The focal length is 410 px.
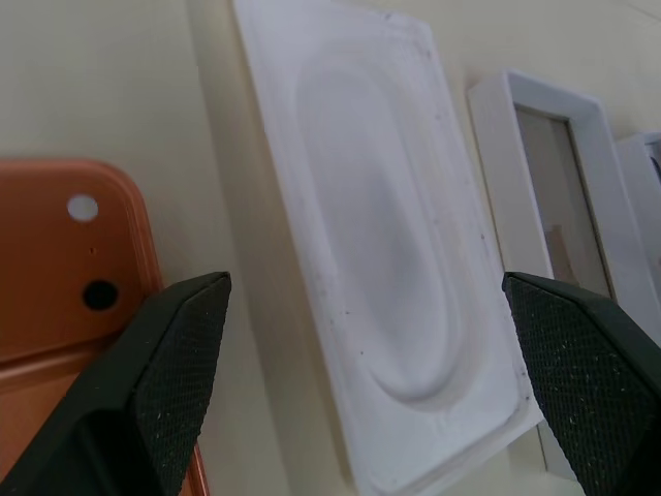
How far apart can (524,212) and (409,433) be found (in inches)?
4.40

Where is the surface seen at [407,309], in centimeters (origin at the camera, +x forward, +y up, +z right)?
(15.3, -2.2, 2.9)

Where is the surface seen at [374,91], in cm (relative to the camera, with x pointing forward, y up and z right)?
(16.8, 6.6, 1.8)

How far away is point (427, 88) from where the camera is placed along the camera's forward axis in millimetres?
184

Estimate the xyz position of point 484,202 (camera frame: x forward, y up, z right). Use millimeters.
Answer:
(198, 23, 75)

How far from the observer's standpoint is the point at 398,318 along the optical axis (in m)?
0.15

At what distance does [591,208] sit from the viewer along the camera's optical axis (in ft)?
0.84

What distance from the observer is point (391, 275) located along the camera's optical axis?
152 millimetres

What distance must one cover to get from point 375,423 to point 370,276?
0.160ft

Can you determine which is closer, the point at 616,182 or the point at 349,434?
the point at 349,434

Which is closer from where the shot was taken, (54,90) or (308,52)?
(54,90)

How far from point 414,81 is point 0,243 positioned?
6.39 inches

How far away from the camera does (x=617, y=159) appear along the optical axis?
25.7 cm

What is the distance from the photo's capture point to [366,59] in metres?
0.17

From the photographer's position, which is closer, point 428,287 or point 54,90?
point 54,90

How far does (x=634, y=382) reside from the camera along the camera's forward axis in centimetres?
6.0

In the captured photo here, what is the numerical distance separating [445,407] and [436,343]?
0.02m

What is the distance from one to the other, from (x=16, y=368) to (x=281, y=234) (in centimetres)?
7.5

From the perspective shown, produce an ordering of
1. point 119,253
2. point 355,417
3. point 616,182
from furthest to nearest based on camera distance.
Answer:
point 616,182, point 355,417, point 119,253

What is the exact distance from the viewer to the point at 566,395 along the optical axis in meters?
0.08

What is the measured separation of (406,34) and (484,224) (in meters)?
0.09

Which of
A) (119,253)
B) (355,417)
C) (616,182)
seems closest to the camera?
(119,253)

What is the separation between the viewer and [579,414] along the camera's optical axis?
0.238ft
